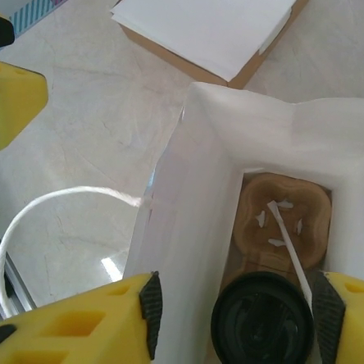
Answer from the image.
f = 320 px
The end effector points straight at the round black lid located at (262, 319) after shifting 0.9 in right and 6.2 in down.
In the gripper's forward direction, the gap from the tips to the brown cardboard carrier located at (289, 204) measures 10.8 in.
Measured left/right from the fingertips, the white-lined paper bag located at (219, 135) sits 0.4 in left.
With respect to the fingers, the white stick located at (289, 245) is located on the right.
